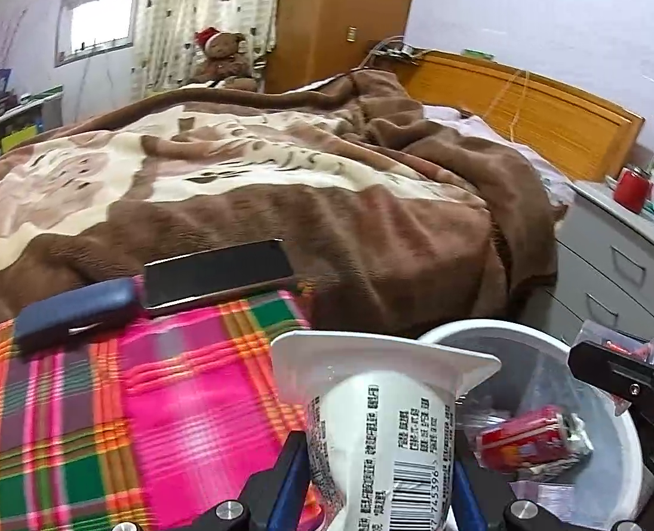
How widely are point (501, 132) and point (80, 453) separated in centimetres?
149.3

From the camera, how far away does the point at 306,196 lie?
2.080 feet

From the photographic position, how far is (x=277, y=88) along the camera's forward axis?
2192 millimetres

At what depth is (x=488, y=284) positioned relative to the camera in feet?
2.389

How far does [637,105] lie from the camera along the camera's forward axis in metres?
0.806

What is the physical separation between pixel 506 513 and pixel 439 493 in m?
0.019

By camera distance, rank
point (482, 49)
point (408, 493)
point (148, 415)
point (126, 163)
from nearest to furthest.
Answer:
point (408, 493)
point (148, 415)
point (126, 163)
point (482, 49)

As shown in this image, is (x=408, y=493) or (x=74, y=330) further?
(x=74, y=330)

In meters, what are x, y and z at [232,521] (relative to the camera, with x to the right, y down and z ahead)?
(-0.023, 0.053, 0.064)

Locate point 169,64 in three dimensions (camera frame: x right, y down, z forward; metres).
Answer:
(-1.067, -1.379, 2.023)

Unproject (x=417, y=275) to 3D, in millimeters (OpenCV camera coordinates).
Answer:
(164, 16, 659)

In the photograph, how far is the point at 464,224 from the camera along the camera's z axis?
722mm

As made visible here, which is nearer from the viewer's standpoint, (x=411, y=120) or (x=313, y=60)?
(x=411, y=120)

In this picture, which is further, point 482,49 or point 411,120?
point 482,49

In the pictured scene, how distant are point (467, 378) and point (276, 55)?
8.353 feet

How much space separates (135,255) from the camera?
0.472 m

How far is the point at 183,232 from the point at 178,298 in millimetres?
211

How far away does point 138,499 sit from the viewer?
178 mm

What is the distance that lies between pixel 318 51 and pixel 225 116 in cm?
78.2

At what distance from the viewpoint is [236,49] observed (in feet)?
6.894

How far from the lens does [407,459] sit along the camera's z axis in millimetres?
78

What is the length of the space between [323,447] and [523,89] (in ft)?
4.832

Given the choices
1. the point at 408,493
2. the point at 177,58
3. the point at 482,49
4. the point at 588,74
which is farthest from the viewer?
the point at 177,58
